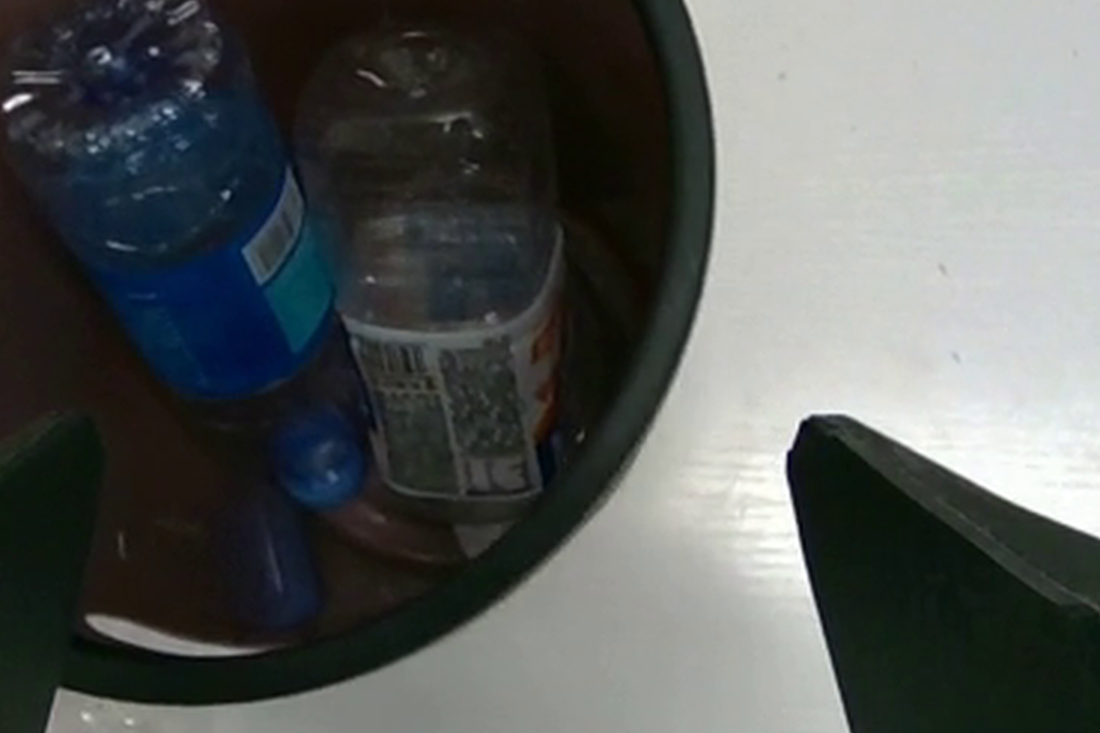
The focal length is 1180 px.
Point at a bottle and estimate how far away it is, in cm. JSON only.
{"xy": [424, 144], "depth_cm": 31.0}
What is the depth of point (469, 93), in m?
0.30
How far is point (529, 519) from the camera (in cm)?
20.5
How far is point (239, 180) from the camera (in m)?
0.29
